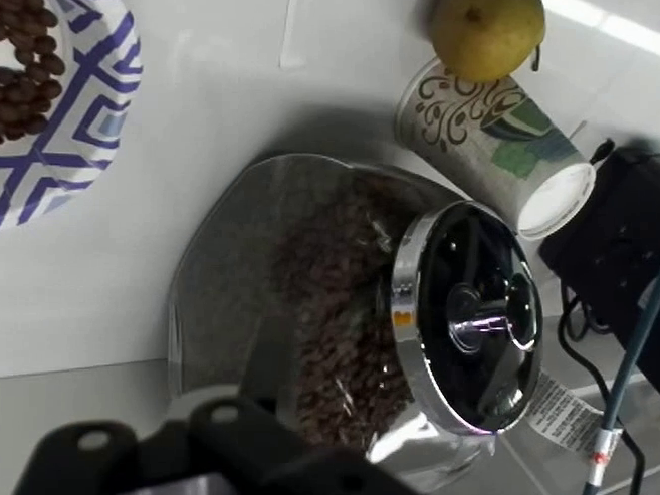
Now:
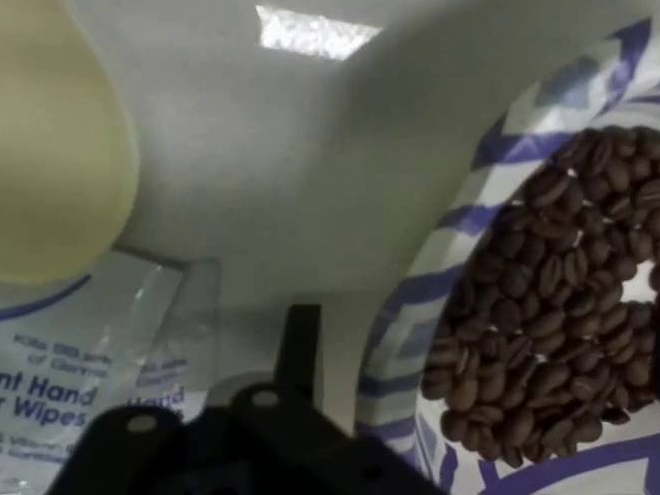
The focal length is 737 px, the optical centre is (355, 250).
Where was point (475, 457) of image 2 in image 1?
out of view
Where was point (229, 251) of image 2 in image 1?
out of view
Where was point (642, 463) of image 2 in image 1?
[8, 170]
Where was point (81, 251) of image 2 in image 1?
out of view
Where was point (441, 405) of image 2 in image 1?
out of view
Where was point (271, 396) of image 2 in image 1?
on the gripper
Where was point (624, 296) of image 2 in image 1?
out of view
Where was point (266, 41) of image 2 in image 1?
out of view
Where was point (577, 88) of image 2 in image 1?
out of view
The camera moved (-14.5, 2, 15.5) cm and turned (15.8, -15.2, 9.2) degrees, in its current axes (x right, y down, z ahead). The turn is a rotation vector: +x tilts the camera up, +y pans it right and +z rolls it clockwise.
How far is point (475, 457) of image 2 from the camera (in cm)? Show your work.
Same point in image 1: out of view, so can't triangulate
Depth by eye ≈ 19.9 cm
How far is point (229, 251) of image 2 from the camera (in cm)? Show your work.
Same point in image 1: out of view, so can't triangulate
Depth by eye ≈ 15.1 cm
